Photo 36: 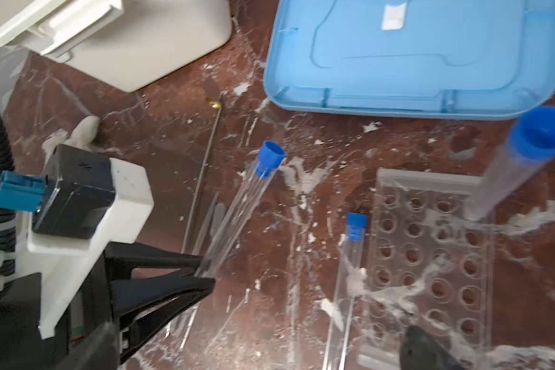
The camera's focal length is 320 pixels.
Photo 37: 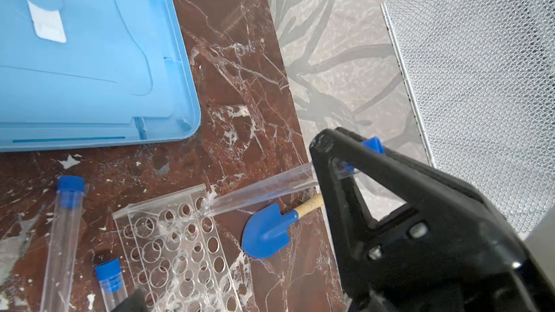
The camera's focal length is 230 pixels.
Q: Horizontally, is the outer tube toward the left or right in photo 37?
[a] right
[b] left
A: [b]
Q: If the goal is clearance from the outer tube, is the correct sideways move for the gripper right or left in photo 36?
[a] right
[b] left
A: [b]
